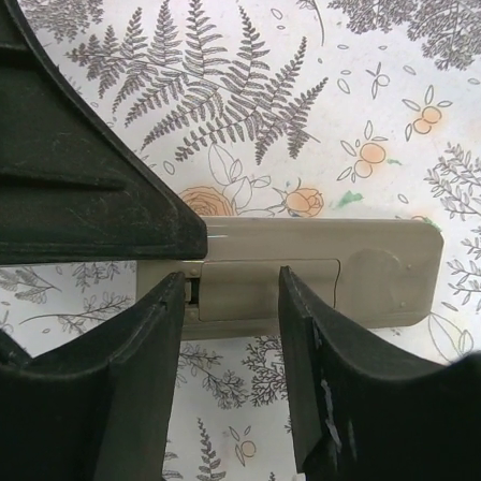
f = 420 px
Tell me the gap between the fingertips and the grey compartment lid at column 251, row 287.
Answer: 16 mm
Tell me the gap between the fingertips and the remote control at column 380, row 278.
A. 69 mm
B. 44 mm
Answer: A
